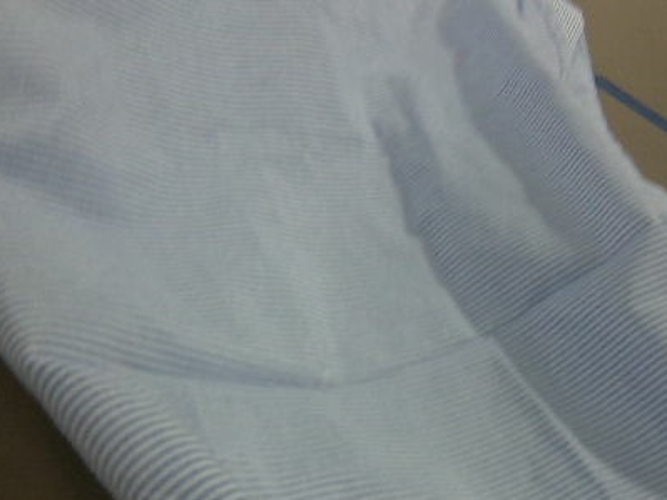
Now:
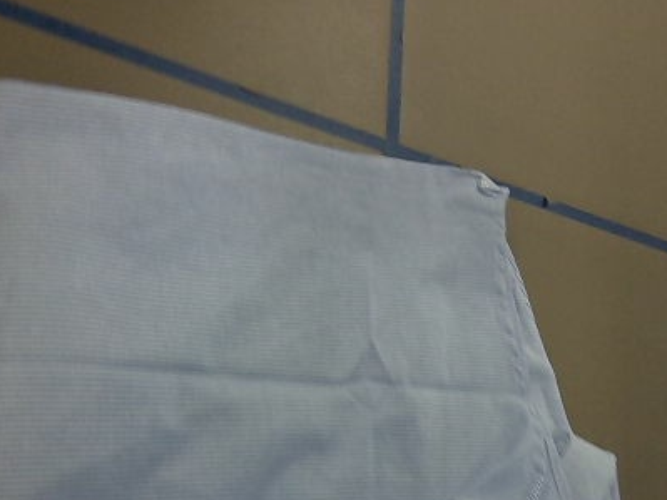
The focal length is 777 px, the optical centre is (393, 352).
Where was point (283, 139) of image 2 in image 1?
out of view
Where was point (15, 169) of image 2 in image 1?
out of view
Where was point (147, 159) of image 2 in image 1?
out of view
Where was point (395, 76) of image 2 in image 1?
out of view
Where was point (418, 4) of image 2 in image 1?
out of view
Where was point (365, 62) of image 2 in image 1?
out of view
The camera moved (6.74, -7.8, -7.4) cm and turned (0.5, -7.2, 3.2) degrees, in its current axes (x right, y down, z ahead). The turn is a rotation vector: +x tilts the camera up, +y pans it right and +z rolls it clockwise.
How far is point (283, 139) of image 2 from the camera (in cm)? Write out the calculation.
In image 1: out of view, so can't triangulate
Depth by eye ≈ 44.6 cm
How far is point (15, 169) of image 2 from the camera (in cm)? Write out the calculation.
In image 1: out of view, so can't triangulate
Depth by eye ≈ 37.2 cm
